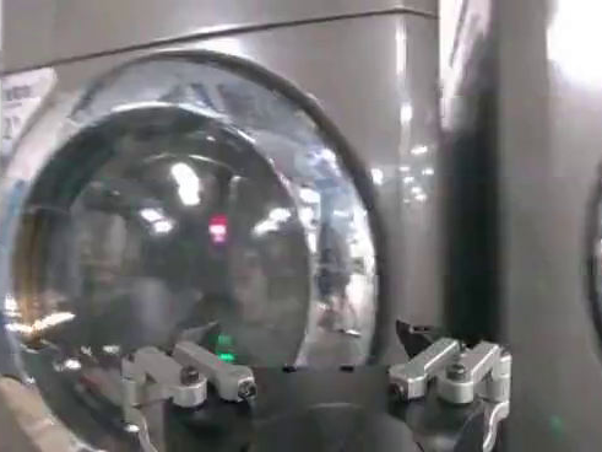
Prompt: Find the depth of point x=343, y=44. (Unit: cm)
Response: 46.6 centimetres

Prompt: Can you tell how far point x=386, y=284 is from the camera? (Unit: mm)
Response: 450 millimetres

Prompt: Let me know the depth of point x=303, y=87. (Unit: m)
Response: 0.480 metres

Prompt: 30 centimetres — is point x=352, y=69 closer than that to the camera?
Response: No

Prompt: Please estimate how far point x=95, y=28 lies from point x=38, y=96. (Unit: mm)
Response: 143 millimetres

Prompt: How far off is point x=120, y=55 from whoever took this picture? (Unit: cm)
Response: 57.0 centimetres

